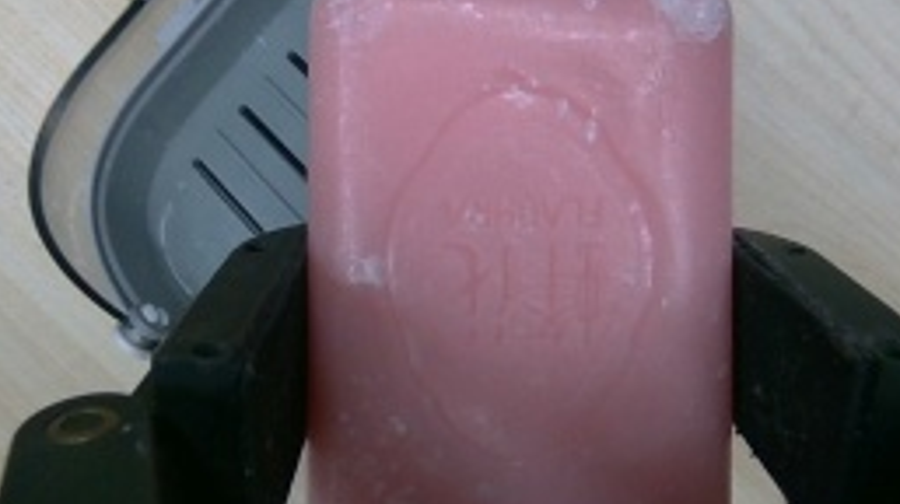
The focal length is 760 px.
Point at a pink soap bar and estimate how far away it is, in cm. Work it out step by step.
Location: (520, 180)
Edge pixels: (309, 267), (730, 267)
Size in the image = 730 - 309 = 421 px
True size ≈ 4.9 cm
Depth = focal length × true size / size in the image = 760 × 4.9 / 421 = 8.8 cm
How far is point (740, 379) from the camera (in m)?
0.091
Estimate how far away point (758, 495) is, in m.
0.201
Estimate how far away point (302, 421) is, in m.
0.089
